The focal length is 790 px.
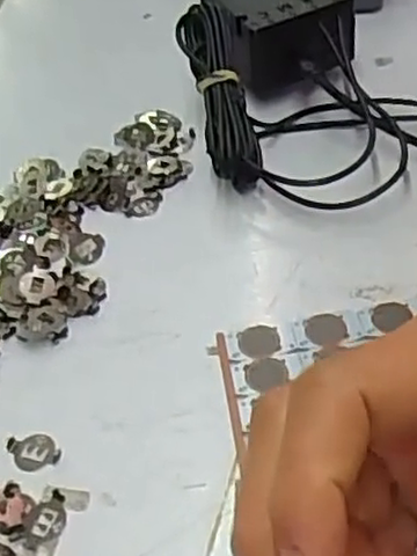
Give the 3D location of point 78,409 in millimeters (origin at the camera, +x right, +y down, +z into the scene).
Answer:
(-55, 55, 343)

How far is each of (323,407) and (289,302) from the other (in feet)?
0.624

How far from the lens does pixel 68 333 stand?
1.217 ft

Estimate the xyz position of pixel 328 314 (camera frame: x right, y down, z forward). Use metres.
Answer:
(0.054, 0.016, 0.358)

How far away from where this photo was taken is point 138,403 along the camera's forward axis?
0.343 m

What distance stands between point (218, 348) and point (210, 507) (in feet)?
0.243

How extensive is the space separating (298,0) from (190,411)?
9.92 inches

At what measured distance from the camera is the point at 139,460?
0.325 m

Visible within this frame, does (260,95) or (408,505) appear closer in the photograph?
(408,505)

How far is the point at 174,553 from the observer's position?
296mm

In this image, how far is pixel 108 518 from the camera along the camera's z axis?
309mm

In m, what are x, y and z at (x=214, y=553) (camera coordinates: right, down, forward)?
(0.002, 0.098, 0.295)

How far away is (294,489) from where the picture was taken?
17.3cm

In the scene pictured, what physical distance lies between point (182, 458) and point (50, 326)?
0.094m

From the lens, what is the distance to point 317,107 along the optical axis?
47.2cm

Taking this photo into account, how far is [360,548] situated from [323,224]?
0.224 meters

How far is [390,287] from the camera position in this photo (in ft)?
1.210

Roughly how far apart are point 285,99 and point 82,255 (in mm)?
165

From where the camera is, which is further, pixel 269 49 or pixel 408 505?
pixel 269 49

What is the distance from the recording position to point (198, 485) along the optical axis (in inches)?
12.31
